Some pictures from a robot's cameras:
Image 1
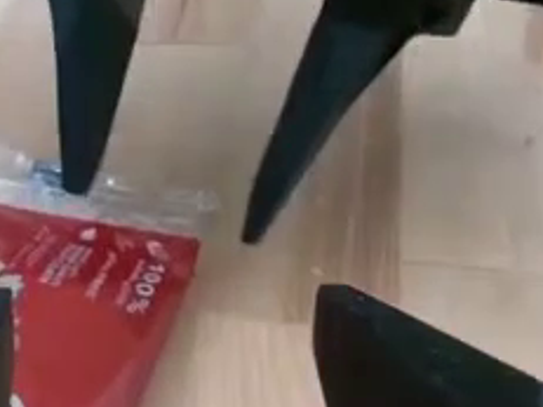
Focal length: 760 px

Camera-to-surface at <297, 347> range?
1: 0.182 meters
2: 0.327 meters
1: 0.182 meters
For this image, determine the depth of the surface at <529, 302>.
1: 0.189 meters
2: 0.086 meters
1: 0.189 meters
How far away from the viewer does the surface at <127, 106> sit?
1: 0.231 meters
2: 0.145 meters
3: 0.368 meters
1: 0.231 meters
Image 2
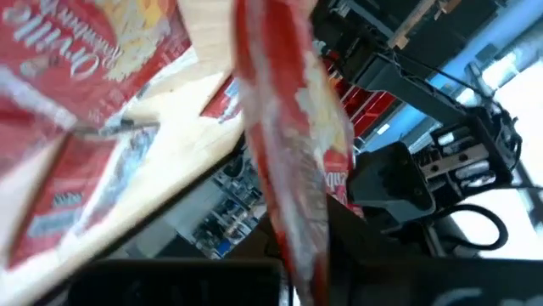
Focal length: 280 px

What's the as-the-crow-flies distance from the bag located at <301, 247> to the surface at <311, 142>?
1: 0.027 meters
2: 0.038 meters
1: 0.027 meters
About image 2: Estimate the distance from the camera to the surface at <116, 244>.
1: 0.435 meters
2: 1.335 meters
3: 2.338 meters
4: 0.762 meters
1: 0.435 meters
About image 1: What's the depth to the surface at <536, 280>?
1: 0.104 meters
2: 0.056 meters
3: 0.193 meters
3: 0.193 meters
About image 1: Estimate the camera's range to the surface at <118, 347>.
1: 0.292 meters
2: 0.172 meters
2: 0.172 meters
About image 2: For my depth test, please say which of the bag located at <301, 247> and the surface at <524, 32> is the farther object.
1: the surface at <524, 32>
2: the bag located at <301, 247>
1: the surface at <524, 32>
